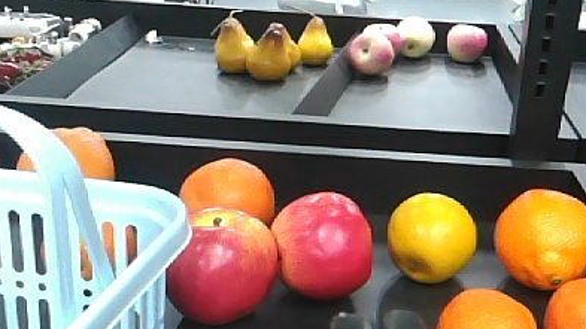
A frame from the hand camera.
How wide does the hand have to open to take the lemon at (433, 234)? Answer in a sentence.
It's about 8.0 centimeters across.
